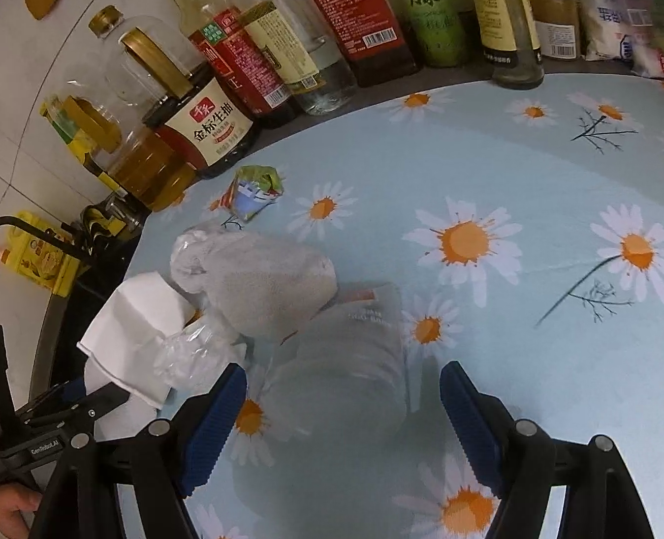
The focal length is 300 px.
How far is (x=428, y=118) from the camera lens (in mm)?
213

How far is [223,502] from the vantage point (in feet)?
0.46

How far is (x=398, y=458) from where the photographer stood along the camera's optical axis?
0.384 ft

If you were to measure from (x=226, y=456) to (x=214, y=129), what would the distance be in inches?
11.85

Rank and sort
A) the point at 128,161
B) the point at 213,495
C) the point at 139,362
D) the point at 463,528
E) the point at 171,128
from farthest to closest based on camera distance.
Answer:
the point at 128,161, the point at 171,128, the point at 139,362, the point at 213,495, the point at 463,528

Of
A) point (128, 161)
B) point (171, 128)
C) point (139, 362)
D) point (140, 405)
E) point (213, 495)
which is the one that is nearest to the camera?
point (213, 495)

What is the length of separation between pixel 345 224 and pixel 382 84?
0.597 feet

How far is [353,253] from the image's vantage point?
18.3 cm

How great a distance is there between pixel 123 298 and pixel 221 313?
95mm

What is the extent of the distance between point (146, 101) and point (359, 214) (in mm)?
304

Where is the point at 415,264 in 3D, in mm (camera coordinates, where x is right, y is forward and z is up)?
(45, 161, 3)

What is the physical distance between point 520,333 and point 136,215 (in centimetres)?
51.1

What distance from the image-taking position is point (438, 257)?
0.512 feet

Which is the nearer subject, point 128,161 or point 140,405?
point 140,405

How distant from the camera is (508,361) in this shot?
11.5 centimetres

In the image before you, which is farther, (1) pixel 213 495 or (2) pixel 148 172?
(2) pixel 148 172

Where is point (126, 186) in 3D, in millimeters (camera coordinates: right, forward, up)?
(-282, 334, 119)

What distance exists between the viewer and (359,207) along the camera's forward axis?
19.9 centimetres

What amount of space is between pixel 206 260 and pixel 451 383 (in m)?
0.14

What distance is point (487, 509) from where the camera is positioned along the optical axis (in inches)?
3.40

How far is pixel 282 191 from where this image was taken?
24.6 cm

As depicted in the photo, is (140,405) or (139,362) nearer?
(139,362)

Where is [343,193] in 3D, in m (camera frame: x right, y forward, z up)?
(0.008, 0.213, 0.055)
